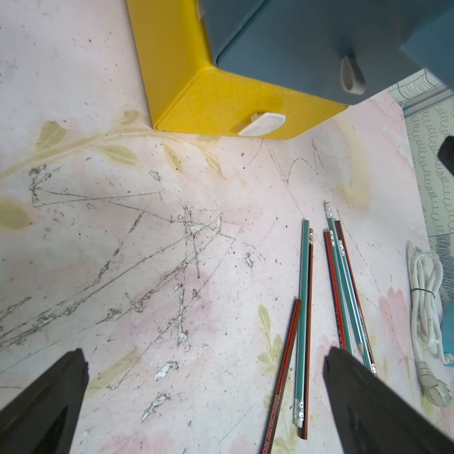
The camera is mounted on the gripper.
sideways offset of the lowest drawer at pixel (202, 98) from fingertips = 0.003 m left.
the lowest drawer at pixel (202, 98) approach-axis distance ahead of gripper = 0.125 m.
the lowest drawer at pixel (202, 98) vertical displacement from gripper boresight, wrist camera = 0.079 m up.
